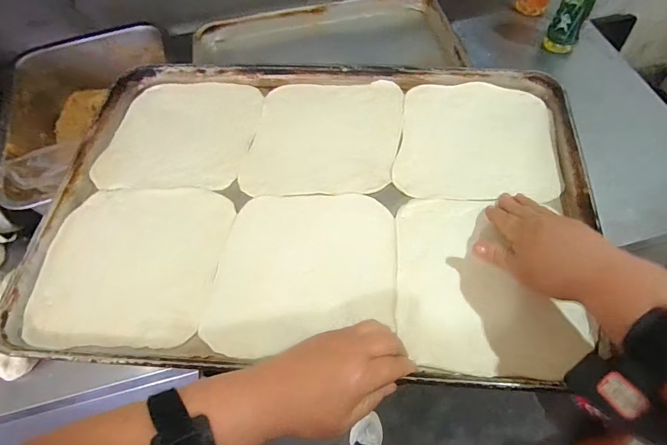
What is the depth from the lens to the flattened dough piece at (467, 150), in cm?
46.7
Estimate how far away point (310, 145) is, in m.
0.475
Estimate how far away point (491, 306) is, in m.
0.383
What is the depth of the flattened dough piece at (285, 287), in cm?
39.8
